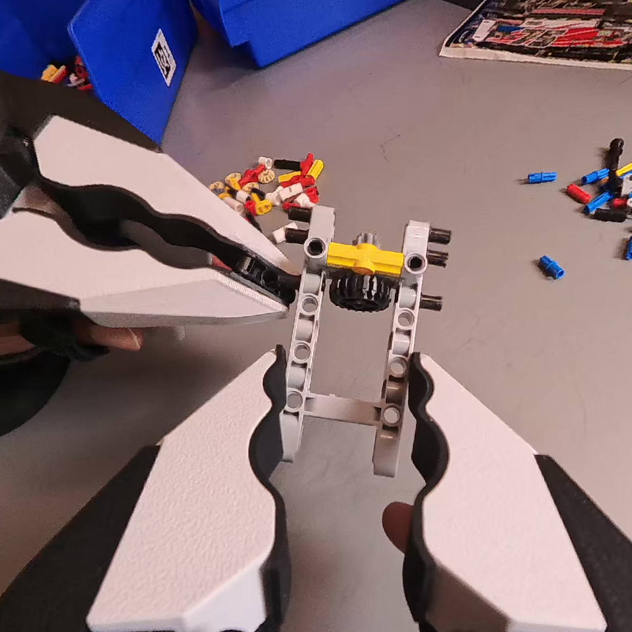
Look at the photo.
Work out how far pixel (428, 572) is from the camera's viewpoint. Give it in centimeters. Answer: I'd say 6 centimeters.
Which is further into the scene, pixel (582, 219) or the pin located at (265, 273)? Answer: That would be pixel (582, 219).
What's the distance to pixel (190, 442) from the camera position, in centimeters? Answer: It's 9 centimeters away.
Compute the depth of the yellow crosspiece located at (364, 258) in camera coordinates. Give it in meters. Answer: Roughly 0.15 meters from the viewpoint.
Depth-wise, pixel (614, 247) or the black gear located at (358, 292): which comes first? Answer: The black gear located at (358, 292) is the nearer one.
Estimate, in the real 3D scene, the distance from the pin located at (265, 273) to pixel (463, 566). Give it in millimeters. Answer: Around 119 millimeters.
